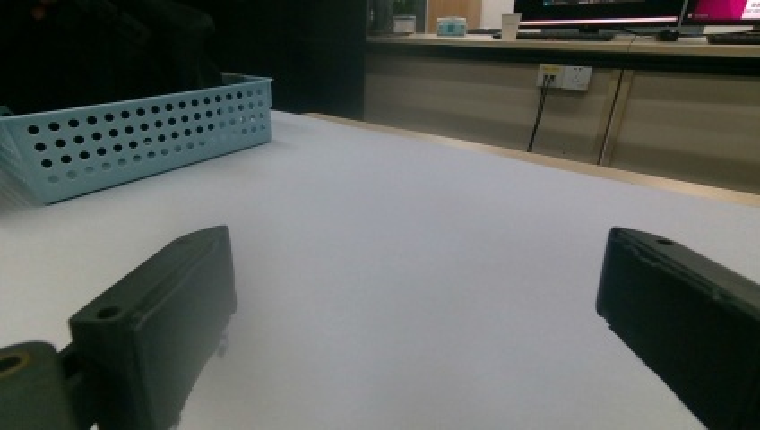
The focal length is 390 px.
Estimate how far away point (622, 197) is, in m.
0.368
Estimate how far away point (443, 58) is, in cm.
155.3
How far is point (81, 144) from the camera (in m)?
0.365
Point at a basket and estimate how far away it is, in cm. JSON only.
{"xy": [74, 151], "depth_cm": 36.3}
